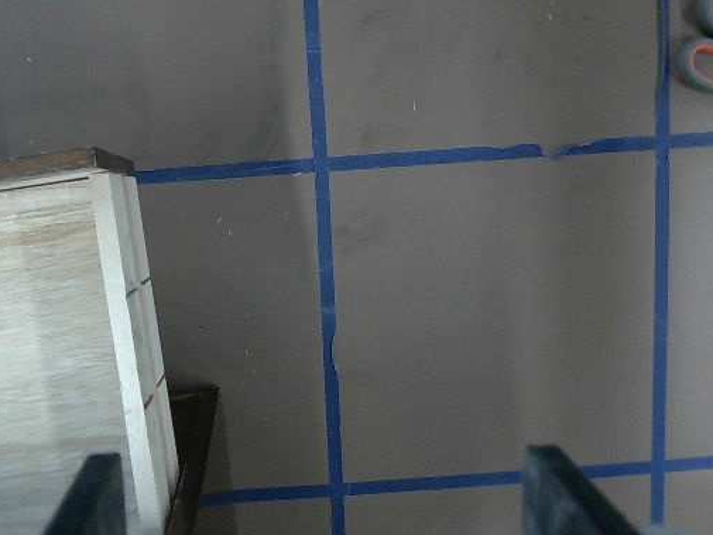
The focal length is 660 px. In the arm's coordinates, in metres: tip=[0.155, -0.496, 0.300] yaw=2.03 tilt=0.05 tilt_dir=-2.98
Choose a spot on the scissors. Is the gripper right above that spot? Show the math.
Scissors: pixel (698, 82)
Spot straight below the gripper: (284, 283)
Gap right in the image ≈ 0.279 m
Gap up in the image ≈ 0.132 m
Image right, in the arm's axes = (cos(yaw), sin(yaw)) = (cos(2.03), sin(2.03)) = (-0.443, 0.896)
Image up, in the arm's axes = (-sin(yaw), cos(yaw)) = (-0.896, -0.443)
Move = gap right × image right + gap up × image up = 0.279 × (-0.443, 0.896) + 0.132 × (-0.896, -0.443) = (-0.242, 0.192) m
Target = tip + move = (0.155, -0.496) + (-0.242, 0.192) = (-0.087, -0.304) m
Distance to move = √((-0.242)² + 0.192²) = 0.309 m
Lined up (within 0.02 m)? 0.309 ≥ 0.02, so no
